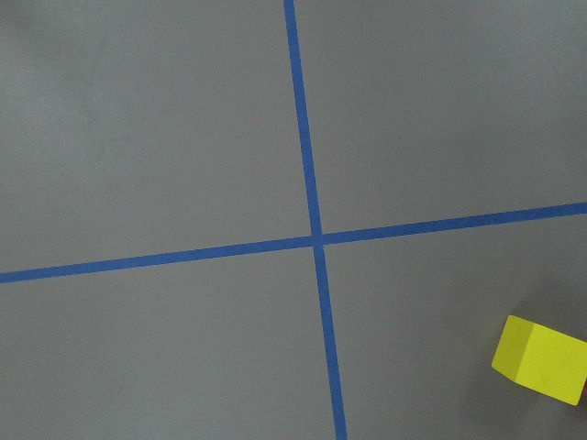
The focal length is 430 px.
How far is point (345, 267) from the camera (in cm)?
39.8
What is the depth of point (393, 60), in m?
0.407
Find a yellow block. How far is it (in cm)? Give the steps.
Position in the image: (541, 359)
Edges: (532, 389), (554, 330)
Apparent span = sqrt((554 - 532)**2 + (389 - 330)**2) = 63 px
True span ~ 4.9 cm
Depth = focal length * true span / apparent span = 430 * 4.9 / 63 = 33.4 cm
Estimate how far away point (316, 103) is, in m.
0.410
